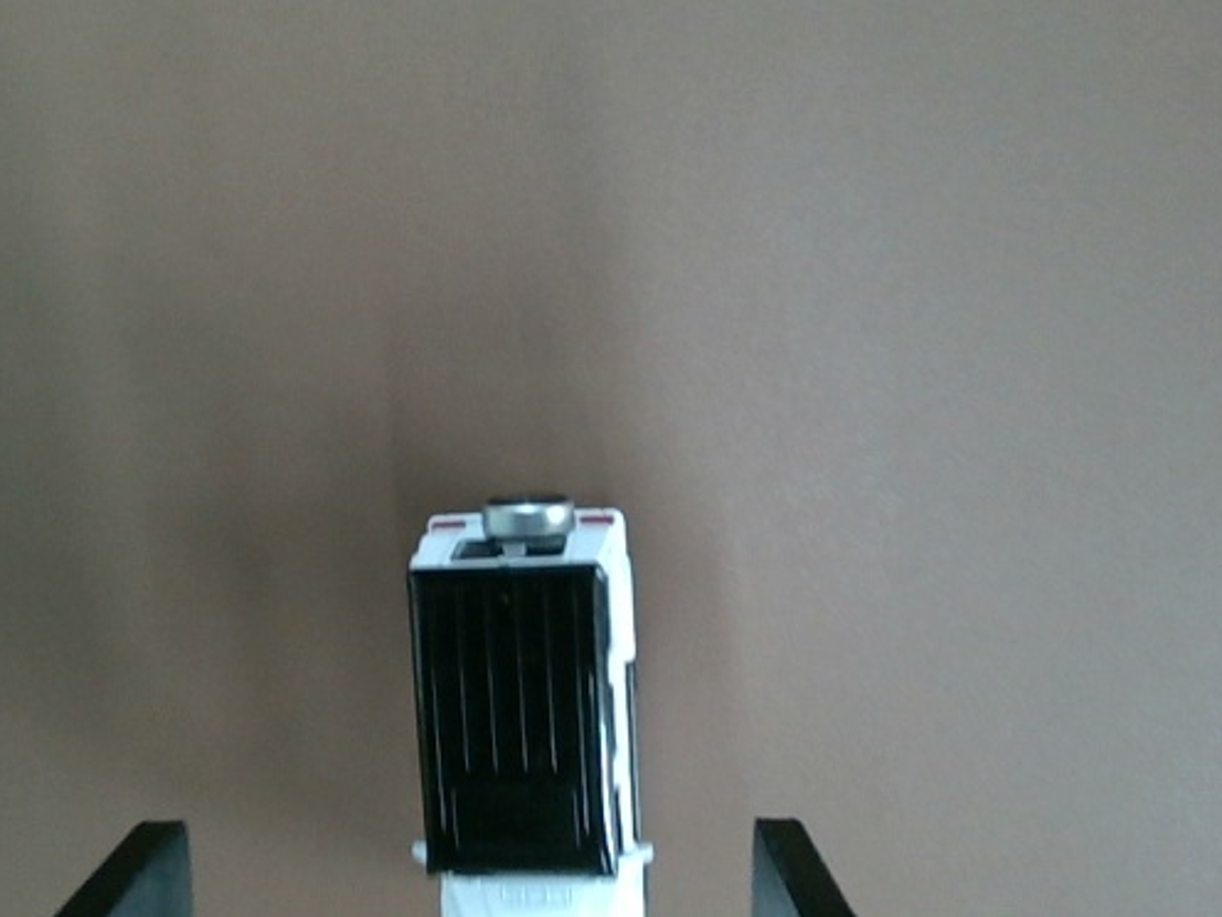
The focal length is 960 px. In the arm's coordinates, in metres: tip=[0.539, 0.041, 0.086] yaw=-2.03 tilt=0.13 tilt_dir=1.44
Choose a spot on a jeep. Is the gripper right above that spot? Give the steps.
Jeep: at (521, 711)
Where the gripper would land: (506, 743)
Error right in the picture ≈ 0.004 m
Error up in the picture ≈ 0.008 m
Picture right, in the arm's axes = (cos(yaw), sin(yaw)) = (cos(-2.03), sin(-2.03)) = (-0.443, -0.896)
Picture up, in the arm's axes = (-sin(yaw), cos(yaw)) = (0.896, -0.443)
Move = error right * picture right + error up * picture up = 0.004 * (-0.443, -0.896) + 0.008 * (0.896, -0.443) = (0.005, -0.007) m
Goal = tip + move = (0.539, 0.041) + (0.005, -0.007) = (0.544, 0.034) m
Distance to move = sqrt(0.005^2 + (-0.007)^2) = 0.009 m
Lined up (within 0.02 m)? 0.009 < 0.02, so yes
